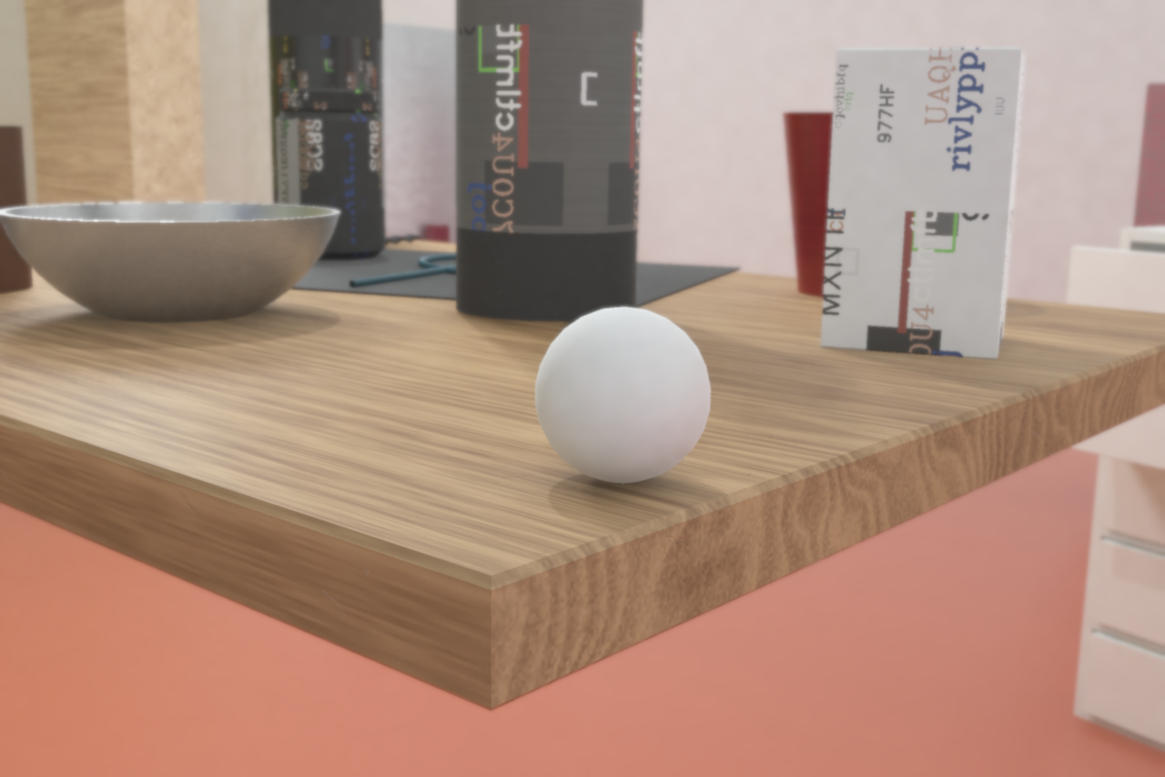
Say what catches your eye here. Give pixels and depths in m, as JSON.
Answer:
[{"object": "bowl", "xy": [170, 255], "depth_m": 0.531}, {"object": "jar", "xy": [335, 164], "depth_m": 0.824}]

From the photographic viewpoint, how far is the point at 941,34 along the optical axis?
3.944 metres

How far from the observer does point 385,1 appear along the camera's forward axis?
4.192m

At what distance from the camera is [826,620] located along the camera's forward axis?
203.7cm

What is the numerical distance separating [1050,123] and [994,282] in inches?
147.74

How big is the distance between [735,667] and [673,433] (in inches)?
63.49

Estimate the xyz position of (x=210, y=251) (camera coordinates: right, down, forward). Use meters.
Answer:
(-0.156, -0.057, 0.536)

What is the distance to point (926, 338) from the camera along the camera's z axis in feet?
1.694

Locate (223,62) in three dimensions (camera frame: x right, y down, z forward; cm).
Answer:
(-121.2, -110.2, 431.5)

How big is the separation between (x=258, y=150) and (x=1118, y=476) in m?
2.639

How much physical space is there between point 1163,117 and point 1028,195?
1467 mm

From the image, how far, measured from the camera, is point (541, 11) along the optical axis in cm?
55.7

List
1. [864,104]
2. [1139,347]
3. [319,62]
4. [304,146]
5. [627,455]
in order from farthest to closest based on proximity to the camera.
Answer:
1. [319,62]
2. [304,146]
3. [1139,347]
4. [864,104]
5. [627,455]

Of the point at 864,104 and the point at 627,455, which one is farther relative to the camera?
the point at 864,104

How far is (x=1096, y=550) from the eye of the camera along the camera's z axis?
1.666 m

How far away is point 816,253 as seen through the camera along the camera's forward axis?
69.9 centimetres

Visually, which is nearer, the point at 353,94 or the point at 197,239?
the point at 197,239

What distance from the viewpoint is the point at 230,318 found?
585mm
